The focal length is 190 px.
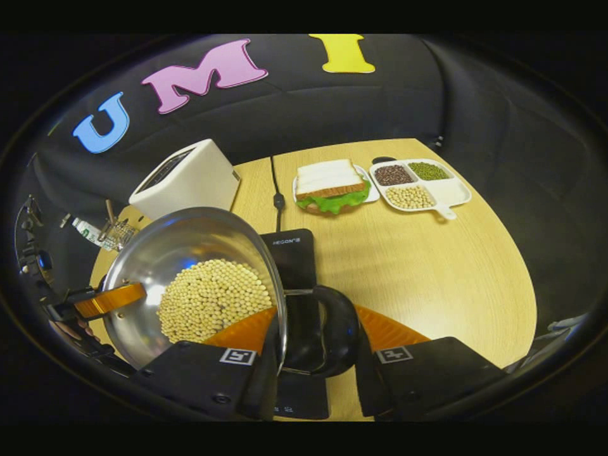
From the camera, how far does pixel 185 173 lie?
0.231 m

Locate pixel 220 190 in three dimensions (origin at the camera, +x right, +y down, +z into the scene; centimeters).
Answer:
(-15.3, -7.9, 31.9)

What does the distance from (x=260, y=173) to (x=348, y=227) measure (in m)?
0.265

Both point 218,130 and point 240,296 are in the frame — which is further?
point 218,130

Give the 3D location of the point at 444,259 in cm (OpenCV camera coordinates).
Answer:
(17.9, 4.1, 19.0)

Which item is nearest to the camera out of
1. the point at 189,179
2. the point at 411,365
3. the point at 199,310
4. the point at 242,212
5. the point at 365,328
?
the point at 411,365

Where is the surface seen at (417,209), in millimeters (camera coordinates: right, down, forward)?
(163, -33, 241)

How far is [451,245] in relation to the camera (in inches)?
7.80

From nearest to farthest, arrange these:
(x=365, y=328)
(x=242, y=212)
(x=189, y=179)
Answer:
(x=365, y=328)
(x=189, y=179)
(x=242, y=212)

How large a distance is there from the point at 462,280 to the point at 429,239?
7.9 cm

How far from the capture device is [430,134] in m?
0.490

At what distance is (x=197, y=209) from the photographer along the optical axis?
17.9 centimetres

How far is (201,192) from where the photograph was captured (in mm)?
268

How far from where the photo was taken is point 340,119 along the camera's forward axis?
48.0 centimetres

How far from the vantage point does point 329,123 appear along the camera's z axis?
49.3cm

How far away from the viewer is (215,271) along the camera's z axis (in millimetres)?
201

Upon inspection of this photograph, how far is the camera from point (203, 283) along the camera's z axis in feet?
0.632

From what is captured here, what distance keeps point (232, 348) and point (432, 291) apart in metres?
0.211

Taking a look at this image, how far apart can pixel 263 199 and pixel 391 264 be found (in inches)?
10.04

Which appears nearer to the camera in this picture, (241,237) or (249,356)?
(249,356)

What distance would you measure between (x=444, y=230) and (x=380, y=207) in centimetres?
10.6

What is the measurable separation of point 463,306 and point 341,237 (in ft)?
0.651

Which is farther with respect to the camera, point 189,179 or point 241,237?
point 189,179
